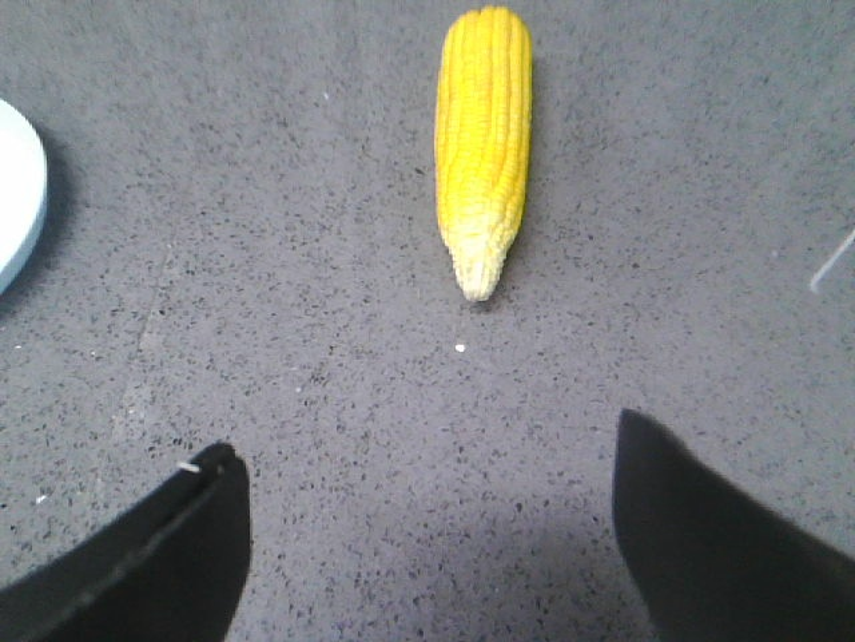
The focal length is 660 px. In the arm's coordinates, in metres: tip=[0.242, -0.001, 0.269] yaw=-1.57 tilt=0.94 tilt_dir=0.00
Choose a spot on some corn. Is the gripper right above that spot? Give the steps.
Corn: pixel (482, 137)
Going straight down, the gripper lands at: (439, 623)
Offset right in the image ≈ 0.025 m
Offset up in the image ≈ 0.205 m
Image right, in the arm's axes = (cos(yaw), sin(yaw)) = (cos(-1.57), sin(-1.57)) = (0.001, -1.000)
Image up, in the arm's axes = (-sin(yaw), cos(yaw)) = (1.000, 0.001)
Move = offset right × image right + offset up × image up = 0.025 × (0.001, -1.000) + 0.205 × (1.000, 0.001) = (0.205, -0.025) m
New position = tip + move = (0.242, -0.001) + (0.205, -0.025) = (0.447, -0.026) m
Length of the move = √(0.205² + (-0.025)²) = 0.207 m
Lined up (within 0.02 m)? 0.207 ≥ 0.02, so no
